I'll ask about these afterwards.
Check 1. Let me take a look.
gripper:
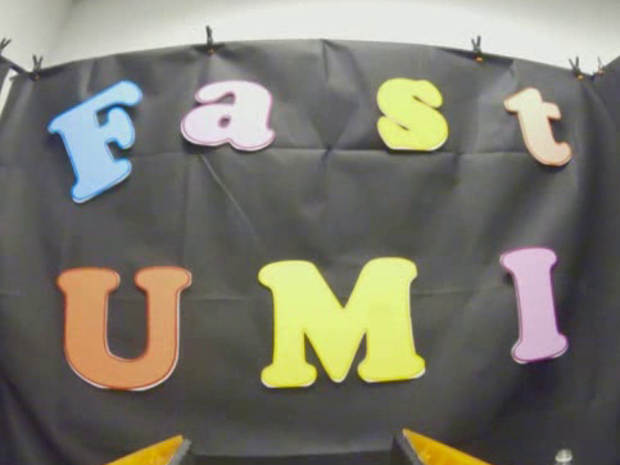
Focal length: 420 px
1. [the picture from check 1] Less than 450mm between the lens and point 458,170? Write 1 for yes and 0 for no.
0
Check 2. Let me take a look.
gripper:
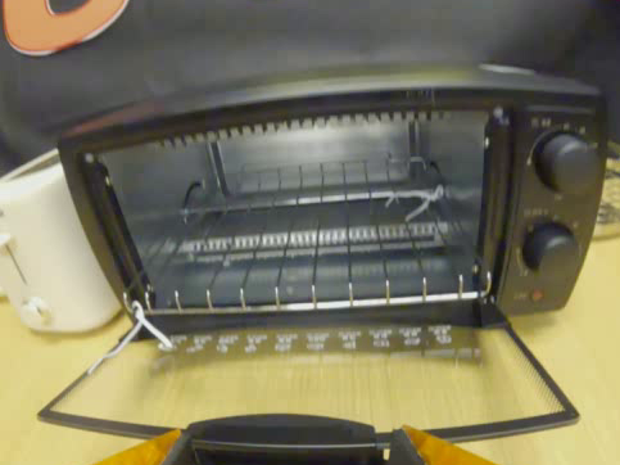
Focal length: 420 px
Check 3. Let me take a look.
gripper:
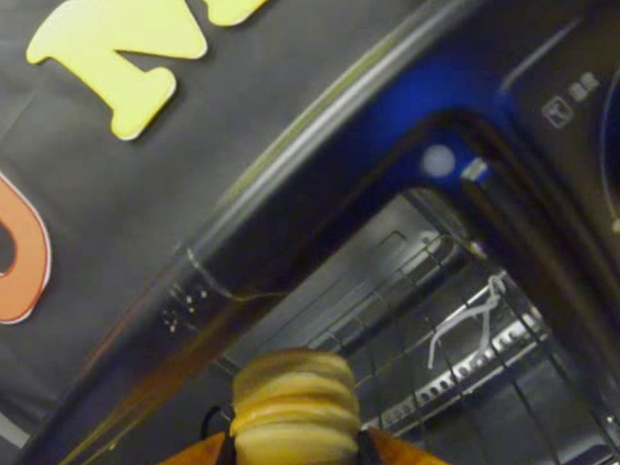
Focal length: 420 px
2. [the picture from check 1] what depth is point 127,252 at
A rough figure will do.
It's roughly 890mm from the lens.
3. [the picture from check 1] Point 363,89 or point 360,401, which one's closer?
It looks like point 360,401 is nearer.
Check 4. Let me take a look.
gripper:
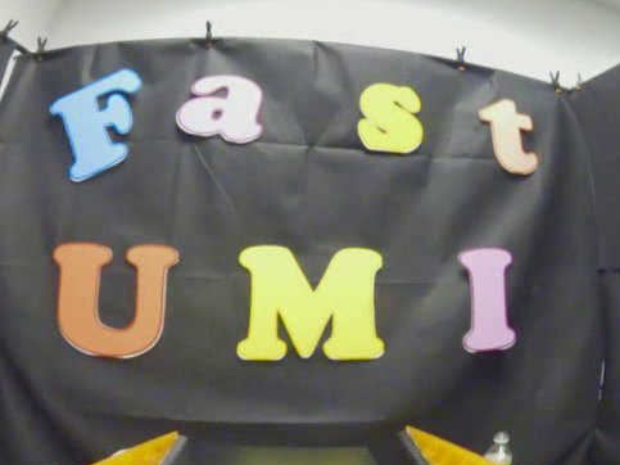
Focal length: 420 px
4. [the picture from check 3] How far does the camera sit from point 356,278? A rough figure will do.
Maybe 287mm.
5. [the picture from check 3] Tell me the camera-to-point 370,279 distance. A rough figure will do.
I'd estimate 286mm.
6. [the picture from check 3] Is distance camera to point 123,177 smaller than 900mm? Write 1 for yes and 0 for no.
1
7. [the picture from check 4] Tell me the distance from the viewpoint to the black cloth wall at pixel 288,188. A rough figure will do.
1090mm or so.
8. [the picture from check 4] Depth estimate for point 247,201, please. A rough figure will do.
Its depth is about 1063mm.
